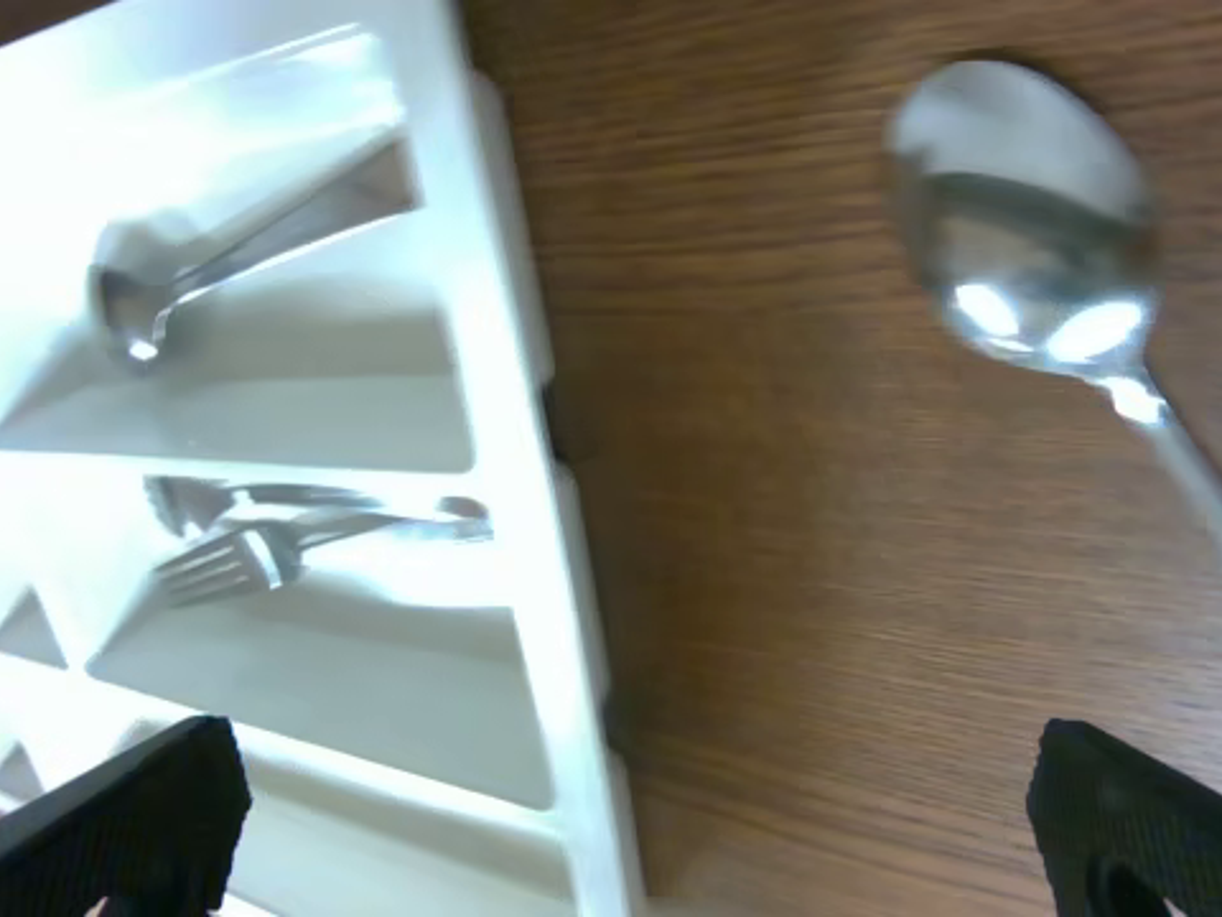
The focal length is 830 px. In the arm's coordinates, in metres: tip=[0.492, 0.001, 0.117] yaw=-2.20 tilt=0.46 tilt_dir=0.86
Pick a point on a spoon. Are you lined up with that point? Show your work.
Spoon: at (1019, 182)
Spot straight below the gripper: (860, 424)
Error right in the picture ≈ 0.026 m
Error up in the picture ≈ 0.056 m
Picture right, in the arm's axes = (cos(yaw), sin(yaw)) = (cos(-2.20), sin(-2.20)) = (-0.589, -0.808)
Picture up, in the arm's axes = (-sin(yaw), cos(yaw)) = (0.808, -0.589)
Move = error right × picture right + error up × picture up = 0.026 × (-0.589, -0.808) + 0.056 × (0.808, -0.589) = (0.030, -0.054) m
Goal = tip + move = (0.492, 0.001) + (0.030, -0.054) = (0.522, -0.053) m
Distance to move = √(0.030² + (-0.054)²) = 0.062 m
Lined up (within 0.02 m)? 0.062 ≥ 0.02, so no
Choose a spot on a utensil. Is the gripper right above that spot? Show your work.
Utensil: at (357, 194)
Spot straight below the gripper: (860, 424)
Error right in the picture ≈ -0.147 m
Error up in the picture ≈ 0.047 m
Picture right, in the arm's axes = (cos(yaw), sin(yaw)) = (cos(-2.20), sin(-2.20)) = (-0.589, -0.808)
Picture up, in the arm's axes = (-sin(yaw), cos(yaw)) = (0.808, -0.589)
Move = error right × picture right + error up × picture up = -0.147 × (-0.589, -0.808) + 0.047 × (0.808, -0.589) = (0.125, 0.091) m
Goal = tip + move = (0.492, 0.001) + (0.125, 0.091) = (0.617, 0.092) m
Distance to move = √(0.125² + 0.091²) = 0.155 m
Lined up (within 0.02 m)? 0.155 ≥ 0.02, so no
